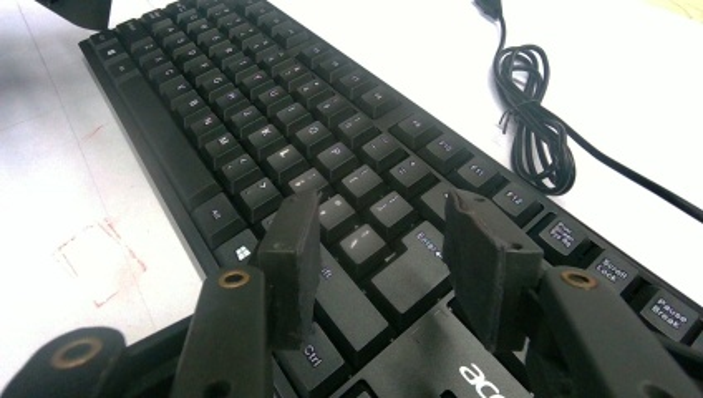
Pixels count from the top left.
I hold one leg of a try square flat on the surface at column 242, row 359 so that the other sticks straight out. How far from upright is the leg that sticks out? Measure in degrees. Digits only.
29
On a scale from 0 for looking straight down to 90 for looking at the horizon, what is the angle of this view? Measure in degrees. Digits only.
36
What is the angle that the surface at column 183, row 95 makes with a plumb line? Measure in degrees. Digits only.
88
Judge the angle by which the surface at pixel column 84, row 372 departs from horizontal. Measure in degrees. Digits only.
32
